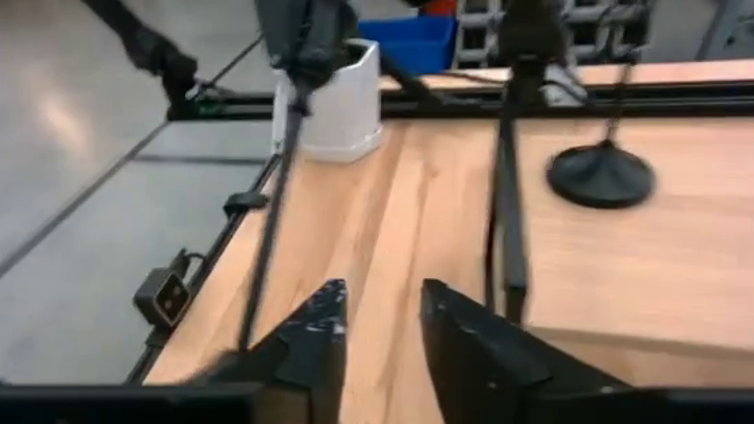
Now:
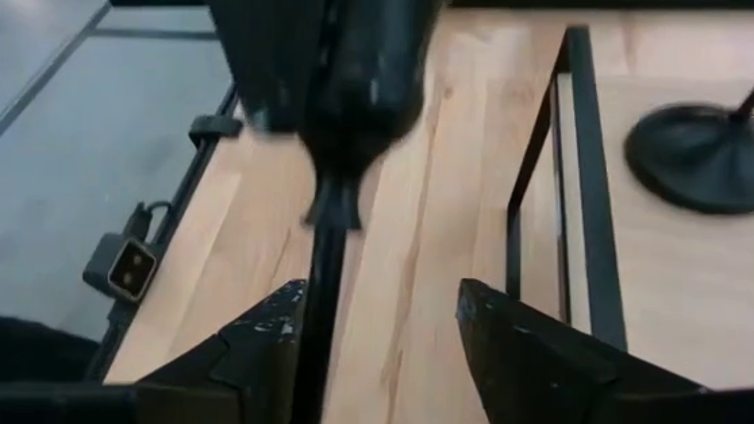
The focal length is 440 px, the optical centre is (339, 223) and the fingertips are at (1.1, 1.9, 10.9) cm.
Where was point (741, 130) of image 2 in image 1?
[609, 151]
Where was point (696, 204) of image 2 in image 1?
[595, 202]
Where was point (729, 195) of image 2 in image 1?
[616, 191]
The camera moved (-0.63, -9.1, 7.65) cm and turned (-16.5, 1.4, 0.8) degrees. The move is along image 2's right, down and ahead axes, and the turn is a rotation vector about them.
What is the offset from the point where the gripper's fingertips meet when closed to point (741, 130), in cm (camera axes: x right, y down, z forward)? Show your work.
Match in image 1: (609, 151)
Lens distortion: small
Corrected for the turn = (609, 151) rotated by (16.5, -1.4, -0.8) degrees = (617, 8)
Disparity in x = 617 - 741 = -124 px
Pixels from centre = 617 - 339 = 278 px
Depth = (focal length * move right - pixels from centre * move ahead) / disparity = (440 * (-0.63) - 278 * 7.65) / (-124) = (-277.2 - 2126.7) / (-124) = -2403.9 / (-124) = 19.4 cm
Right of the camera ~ 17.9 cm
Down from the camera ~ -4.2 cm
From the fingertips = (right, down, depth) - fingertips = (17.9, -4.2, 19.4) - (1.1, 1.9, 10.9) = (16.8, -6.1, 8.5) cm
Between the fingers? no
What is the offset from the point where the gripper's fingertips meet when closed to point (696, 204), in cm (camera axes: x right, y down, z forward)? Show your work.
Match in image 1: (595, 202)
Lens distortion: small
Corrected for the turn = (595, 202) rotated by (16.5, -1.4, -0.8) degrees = (594, 67)
Disparity in y = 67 - 204 = -137 px
Pixels from centre = 67 - 223 = -156 px
Depth = (focal length * move down - pixels from centre * move ahead) / disparity = (440 * (-9.1) - (-156) * 7.65) / (-137) = (-4004 - (-1193.4)) / (-137) = -2810.6 / (-137) = 20.5 cm
Right of the camera ~ 16.9 cm
Down from the camera ~ -0.9 cm
From the fingertips = (right, down, depth) - fingertips = (16.9, -0.9, 20.5) - (1.1, 1.9, 10.9) = (15.8, -2.8, 9.6) cm
Between the fingers? no
